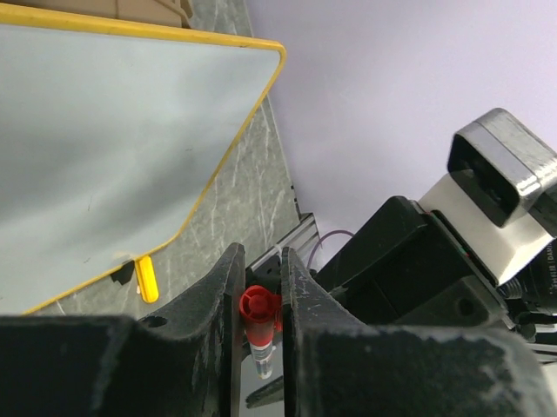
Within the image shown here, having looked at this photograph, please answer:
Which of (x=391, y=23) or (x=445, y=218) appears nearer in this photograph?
(x=445, y=218)

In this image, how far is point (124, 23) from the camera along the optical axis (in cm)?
18.5

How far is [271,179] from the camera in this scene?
0.75 metres

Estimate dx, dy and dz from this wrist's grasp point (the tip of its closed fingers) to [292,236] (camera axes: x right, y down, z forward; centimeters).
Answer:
(3.5, 4.1, 64.4)

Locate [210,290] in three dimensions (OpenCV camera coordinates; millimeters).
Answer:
(-17, 21, 95)

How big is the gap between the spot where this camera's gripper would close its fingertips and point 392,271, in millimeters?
83

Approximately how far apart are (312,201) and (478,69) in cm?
41.6

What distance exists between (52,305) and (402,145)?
623 millimetres

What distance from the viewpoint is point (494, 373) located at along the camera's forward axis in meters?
0.03

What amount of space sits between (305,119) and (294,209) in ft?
0.64

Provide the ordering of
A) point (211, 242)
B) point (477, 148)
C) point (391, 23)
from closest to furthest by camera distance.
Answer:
point (477, 148), point (211, 242), point (391, 23)

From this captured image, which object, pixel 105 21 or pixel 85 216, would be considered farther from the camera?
pixel 85 216

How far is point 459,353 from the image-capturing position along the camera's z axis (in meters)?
0.03

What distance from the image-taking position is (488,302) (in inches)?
6.58

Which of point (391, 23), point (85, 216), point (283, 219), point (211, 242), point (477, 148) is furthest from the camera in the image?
point (283, 219)

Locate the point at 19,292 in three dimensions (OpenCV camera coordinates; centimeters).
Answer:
(-20.6, 6.7, 29.8)

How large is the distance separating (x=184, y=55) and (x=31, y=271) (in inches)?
7.99

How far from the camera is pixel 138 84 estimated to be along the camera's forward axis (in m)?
0.22

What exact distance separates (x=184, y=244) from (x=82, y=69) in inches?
14.68

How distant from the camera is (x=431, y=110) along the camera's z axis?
679mm

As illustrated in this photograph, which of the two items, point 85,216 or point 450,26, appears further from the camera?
point 450,26

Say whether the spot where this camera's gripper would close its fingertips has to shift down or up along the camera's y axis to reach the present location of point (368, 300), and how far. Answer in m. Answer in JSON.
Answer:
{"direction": "down", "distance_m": 0.032}

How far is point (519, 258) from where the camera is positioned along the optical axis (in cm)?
17.6

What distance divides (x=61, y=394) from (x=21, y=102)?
18.6 cm

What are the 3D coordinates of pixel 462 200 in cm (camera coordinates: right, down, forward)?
(9.5, -0.4, 19.2)

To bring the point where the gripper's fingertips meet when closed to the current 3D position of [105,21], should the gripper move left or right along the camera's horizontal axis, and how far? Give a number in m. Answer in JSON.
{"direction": "left", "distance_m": 0.076}

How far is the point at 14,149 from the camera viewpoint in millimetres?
190
